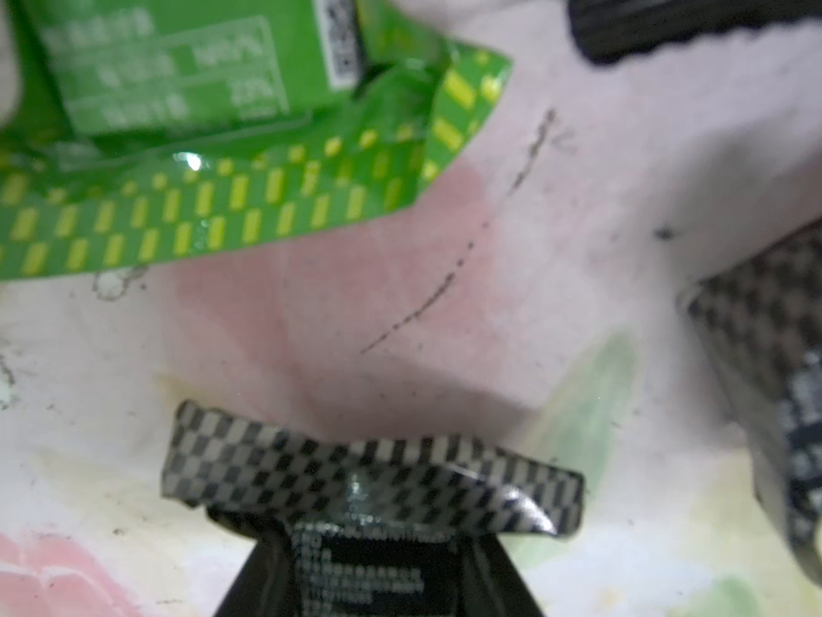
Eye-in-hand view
- measured depth of the black cookie packet located at <378, 581> (m): 0.073
